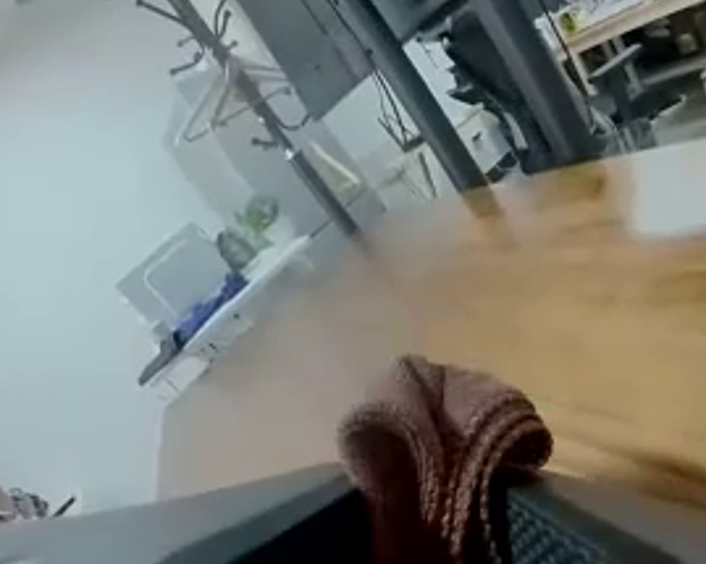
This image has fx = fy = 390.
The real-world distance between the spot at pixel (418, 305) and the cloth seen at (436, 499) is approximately 305 mm.
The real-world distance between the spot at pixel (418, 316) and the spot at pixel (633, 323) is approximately 208 mm.
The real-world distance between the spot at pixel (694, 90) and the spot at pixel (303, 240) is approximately 2691 mm.
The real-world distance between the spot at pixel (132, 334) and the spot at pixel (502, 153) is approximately 2825 mm.
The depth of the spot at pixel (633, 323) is 186 mm.
